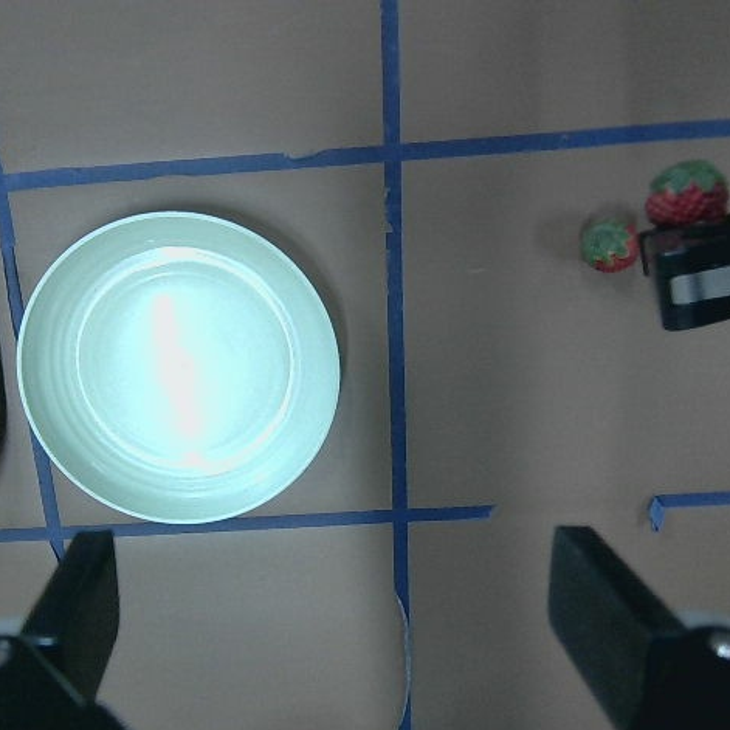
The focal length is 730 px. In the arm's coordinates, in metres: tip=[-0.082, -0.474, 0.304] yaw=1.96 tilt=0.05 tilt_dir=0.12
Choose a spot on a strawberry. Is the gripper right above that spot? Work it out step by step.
Strawberry: at (690, 192)
Spot straight below the gripper: (315, 314)
Offset right in the picture: about 0.151 m
Offset up in the picture: about 0.070 m
Picture right, in the arm's axes = (cos(yaw), sin(yaw)) = (cos(1.96), sin(1.96)) = (-0.379, 0.925)
Picture up, in the arm's axes = (-sin(yaw), cos(yaw)) = (-0.925, -0.379)
Move = offset right * picture right + offset up * picture up = 0.151 * (-0.379, 0.925) + 0.070 * (-0.925, -0.379) = (-0.122, 0.113) m
Goal = tip + move = (-0.082, -0.474) + (-0.122, 0.113) = (-0.204, -0.361) m
Length of the move = sqrt((-0.122)^2 + 0.113^2) = 0.166 m
Lined up (within 0.02 m)? 0.166 >= 0.02, so no
